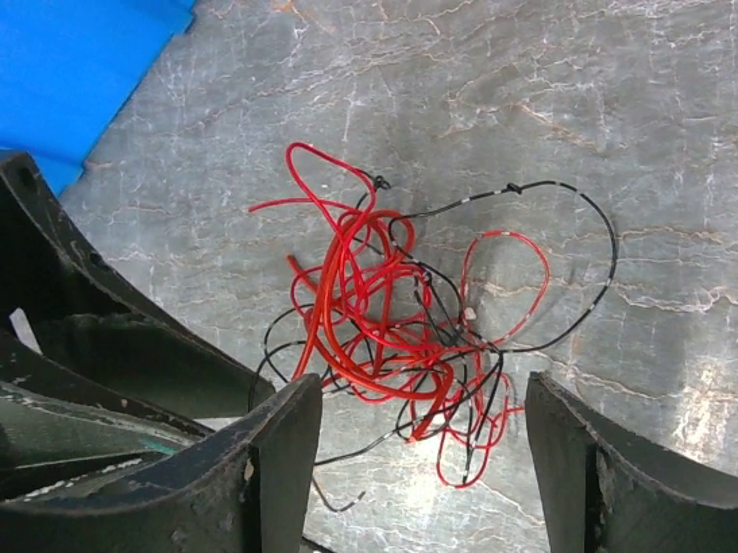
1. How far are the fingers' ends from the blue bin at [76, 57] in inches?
12.7 inches.
